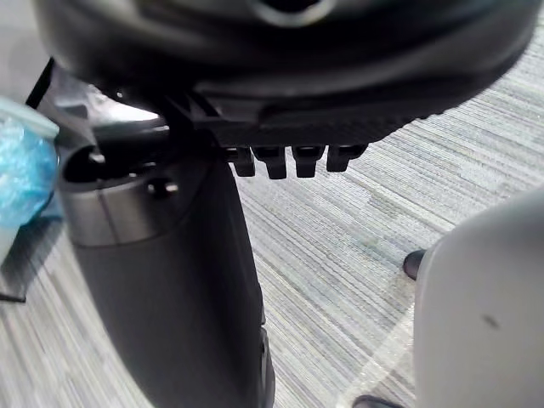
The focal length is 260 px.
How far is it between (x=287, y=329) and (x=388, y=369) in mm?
215

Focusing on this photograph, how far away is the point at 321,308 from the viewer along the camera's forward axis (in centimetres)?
56.1

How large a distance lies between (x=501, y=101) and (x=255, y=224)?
1.924ft

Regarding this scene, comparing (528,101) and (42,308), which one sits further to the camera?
(42,308)

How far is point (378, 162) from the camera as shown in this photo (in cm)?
56.9

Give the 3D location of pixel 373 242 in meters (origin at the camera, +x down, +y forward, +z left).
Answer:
(0.072, 0.542, -0.205)

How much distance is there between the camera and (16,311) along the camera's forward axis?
98.4cm

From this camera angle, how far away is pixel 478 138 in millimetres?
498

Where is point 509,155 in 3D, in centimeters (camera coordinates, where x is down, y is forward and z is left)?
(-10.0, 47.1, -43.5)

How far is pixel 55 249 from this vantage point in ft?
3.137

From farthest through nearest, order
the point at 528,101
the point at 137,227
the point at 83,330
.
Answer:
the point at 83,330, the point at 528,101, the point at 137,227

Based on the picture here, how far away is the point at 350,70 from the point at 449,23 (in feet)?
0.059

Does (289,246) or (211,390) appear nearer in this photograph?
(211,390)

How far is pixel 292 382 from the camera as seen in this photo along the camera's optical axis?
0.558 m

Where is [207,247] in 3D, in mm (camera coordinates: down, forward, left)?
(7, 48, 13)

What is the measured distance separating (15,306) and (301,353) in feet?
3.908

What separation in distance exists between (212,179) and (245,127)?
14 millimetres

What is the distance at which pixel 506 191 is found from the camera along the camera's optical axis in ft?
1.516

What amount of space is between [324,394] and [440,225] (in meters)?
0.420

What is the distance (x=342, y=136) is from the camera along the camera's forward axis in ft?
0.211

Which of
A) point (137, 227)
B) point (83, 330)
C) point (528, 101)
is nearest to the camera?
point (137, 227)

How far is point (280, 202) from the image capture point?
648 mm

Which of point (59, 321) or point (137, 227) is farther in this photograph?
point (59, 321)
